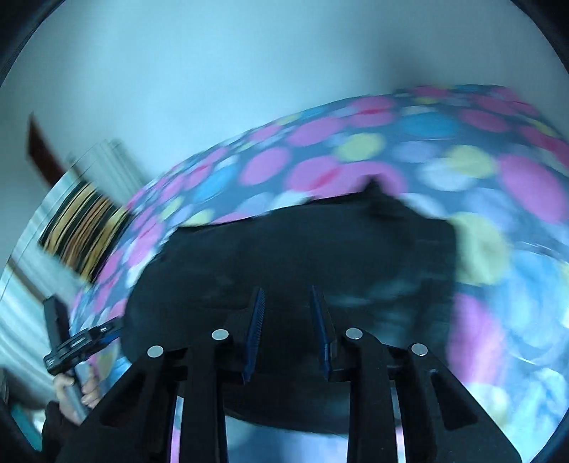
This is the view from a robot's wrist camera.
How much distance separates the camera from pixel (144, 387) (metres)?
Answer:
Maybe 0.045 metres.
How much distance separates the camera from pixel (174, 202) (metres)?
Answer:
Maybe 0.674 metres.
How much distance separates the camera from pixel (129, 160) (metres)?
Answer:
Maybe 0.973 metres.
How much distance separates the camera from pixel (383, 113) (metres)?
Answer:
Maybe 0.485 metres.
